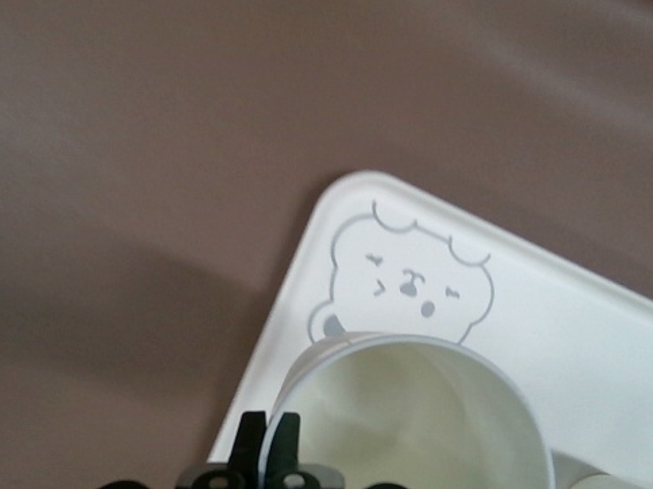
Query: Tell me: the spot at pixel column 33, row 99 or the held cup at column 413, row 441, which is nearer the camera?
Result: The nearer one is the held cup at column 413, row 441.
